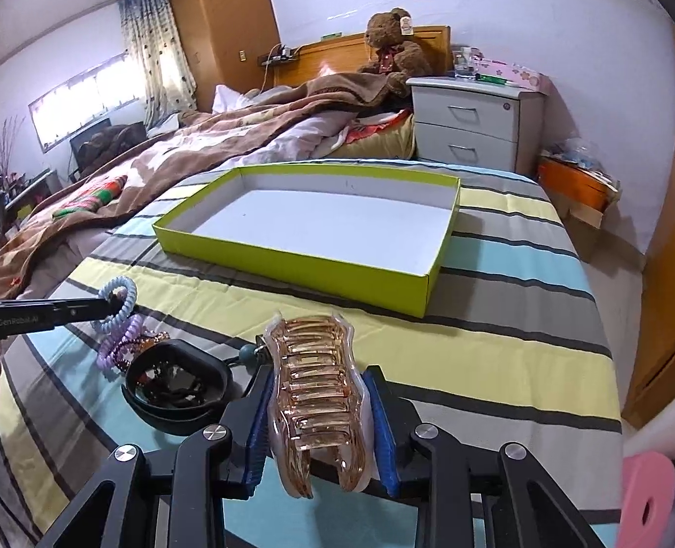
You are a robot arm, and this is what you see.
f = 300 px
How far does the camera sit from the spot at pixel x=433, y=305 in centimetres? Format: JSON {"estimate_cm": 18.7}
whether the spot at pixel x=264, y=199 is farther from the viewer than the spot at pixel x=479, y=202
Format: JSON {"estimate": true}
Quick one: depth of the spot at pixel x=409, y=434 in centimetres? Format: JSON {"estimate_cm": 7.0}
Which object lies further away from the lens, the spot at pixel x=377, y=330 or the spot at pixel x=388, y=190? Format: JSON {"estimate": "spot at pixel x=388, y=190"}
